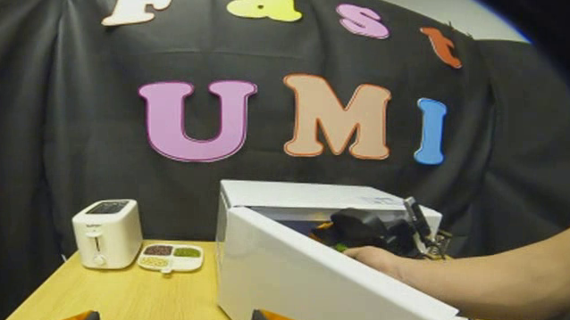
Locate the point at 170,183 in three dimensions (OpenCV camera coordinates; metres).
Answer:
(-0.307, 0.068, 0.720)

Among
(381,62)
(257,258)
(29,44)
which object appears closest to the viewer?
(257,258)

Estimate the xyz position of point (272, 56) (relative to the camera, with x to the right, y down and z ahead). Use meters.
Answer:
(-0.013, -0.326, 0.753)

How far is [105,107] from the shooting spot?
64.3cm

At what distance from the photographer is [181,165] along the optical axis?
72.3cm

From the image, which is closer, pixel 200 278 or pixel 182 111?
pixel 200 278

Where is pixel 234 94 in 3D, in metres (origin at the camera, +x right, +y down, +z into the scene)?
(-0.122, -0.200, 0.735)

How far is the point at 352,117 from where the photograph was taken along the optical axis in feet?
2.743

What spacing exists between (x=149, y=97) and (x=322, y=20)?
58.1 centimetres

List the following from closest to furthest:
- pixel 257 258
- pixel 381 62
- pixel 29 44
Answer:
pixel 257 258
pixel 29 44
pixel 381 62

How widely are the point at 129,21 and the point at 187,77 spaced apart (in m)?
0.260

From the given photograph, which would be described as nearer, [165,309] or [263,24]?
[165,309]

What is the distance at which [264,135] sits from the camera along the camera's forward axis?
2.530ft

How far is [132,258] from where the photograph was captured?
1.807 feet

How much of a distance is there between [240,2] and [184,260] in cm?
81.9

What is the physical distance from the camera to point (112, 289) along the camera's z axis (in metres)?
0.429

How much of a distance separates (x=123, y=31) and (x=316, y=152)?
2.165ft

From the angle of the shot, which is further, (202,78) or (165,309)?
(202,78)

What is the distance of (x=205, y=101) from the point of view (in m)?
0.719

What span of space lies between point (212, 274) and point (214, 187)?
0.912ft

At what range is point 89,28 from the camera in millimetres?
596

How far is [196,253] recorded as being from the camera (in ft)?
2.149

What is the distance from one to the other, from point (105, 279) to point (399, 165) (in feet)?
3.010
